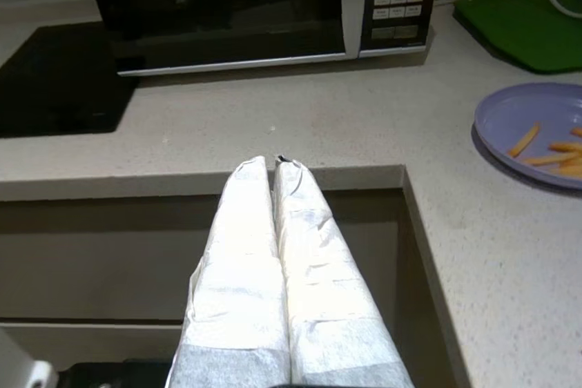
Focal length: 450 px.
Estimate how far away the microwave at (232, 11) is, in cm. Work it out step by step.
Physical size ≈ 47.3 cm
Opposite edges: (99, 11), (431, 11)
Apparent size = 431 − 99 = 332 px
Depth = focal length × physical size / apparent size = 450 × 47.3 / 332 = 64.1 cm
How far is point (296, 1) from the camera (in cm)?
62.1
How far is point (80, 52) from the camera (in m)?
0.860
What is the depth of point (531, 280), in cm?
39.3
